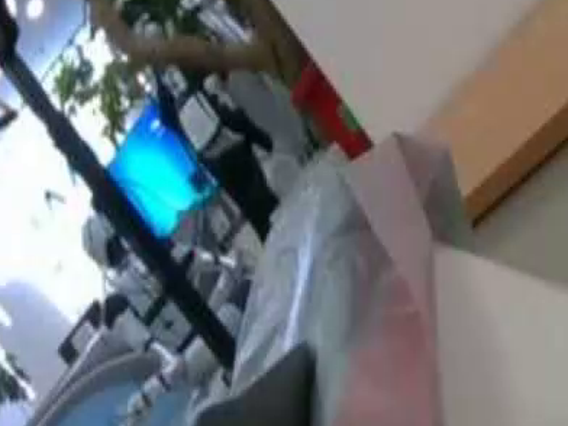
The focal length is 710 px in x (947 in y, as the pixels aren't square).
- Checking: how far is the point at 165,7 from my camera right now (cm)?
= 157
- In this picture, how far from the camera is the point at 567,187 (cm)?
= 41
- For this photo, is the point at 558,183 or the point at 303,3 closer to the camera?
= point at 558,183
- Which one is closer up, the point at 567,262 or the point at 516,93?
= point at 567,262
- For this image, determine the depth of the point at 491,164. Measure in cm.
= 44
